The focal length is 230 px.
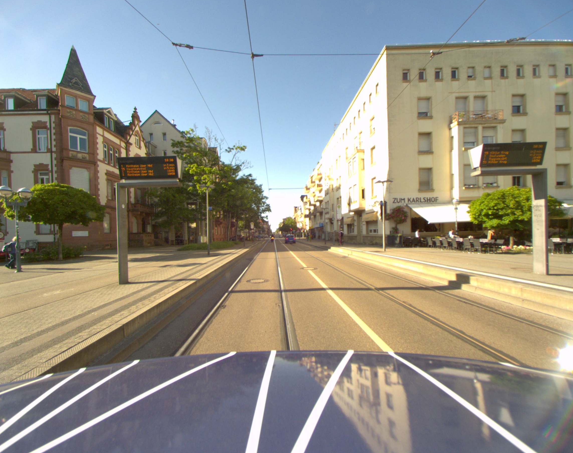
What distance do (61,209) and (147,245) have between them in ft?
52.2

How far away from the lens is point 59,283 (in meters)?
7.47

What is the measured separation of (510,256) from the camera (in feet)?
43.9

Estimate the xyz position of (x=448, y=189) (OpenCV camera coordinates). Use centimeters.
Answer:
(1495, -341, 2224)

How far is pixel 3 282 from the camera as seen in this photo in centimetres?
816

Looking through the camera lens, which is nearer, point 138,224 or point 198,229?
point 138,224

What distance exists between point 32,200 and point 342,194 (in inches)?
1320

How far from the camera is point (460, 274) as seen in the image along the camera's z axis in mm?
7183

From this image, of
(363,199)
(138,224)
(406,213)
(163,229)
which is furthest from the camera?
(163,229)

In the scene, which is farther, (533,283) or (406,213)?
(406,213)

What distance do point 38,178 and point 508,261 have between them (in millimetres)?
36009

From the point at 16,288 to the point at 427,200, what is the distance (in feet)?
88.7

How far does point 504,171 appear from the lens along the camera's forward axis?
642 centimetres

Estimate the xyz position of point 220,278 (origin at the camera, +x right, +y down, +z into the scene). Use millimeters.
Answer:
(-2398, 1881, 7970)

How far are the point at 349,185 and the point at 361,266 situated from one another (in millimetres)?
21111

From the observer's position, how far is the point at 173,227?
36528 mm

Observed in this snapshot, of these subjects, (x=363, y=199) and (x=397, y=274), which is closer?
(x=397, y=274)

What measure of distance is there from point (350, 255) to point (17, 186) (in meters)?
30.7

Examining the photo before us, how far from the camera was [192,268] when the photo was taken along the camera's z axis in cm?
962

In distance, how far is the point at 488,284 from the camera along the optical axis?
5.73 meters

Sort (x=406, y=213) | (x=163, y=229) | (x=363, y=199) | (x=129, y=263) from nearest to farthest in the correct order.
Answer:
1. (x=129, y=263)
2. (x=406, y=213)
3. (x=363, y=199)
4. (x=163, y=229)

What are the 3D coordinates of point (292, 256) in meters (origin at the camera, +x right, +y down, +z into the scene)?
(0.39, 2.16, 16.32)

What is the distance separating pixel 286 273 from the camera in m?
9.40
